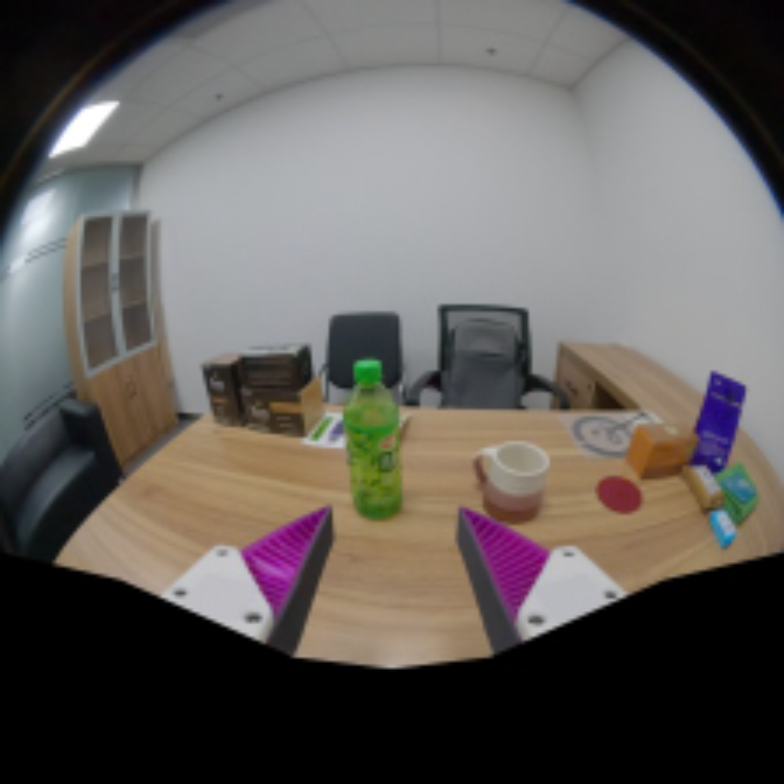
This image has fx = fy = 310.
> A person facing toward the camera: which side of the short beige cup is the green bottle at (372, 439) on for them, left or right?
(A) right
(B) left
(A)
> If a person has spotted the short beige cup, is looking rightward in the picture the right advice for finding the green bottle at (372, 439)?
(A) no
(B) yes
(A)
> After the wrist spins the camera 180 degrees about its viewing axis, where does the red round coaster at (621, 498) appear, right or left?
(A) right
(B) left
(B)
